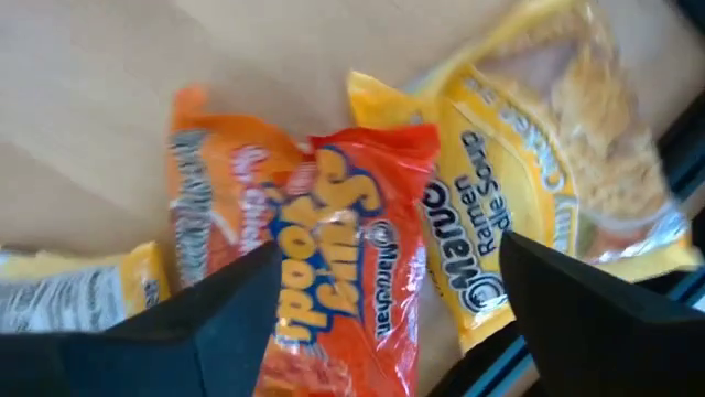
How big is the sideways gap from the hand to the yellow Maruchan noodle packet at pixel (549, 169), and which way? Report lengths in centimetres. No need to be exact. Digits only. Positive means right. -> +7
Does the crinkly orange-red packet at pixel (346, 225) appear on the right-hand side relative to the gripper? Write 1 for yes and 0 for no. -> 0
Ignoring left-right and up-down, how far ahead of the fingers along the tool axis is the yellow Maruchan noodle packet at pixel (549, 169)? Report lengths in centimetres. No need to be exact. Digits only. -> 5
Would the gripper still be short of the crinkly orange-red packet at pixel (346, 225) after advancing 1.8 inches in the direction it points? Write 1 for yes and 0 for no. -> 0
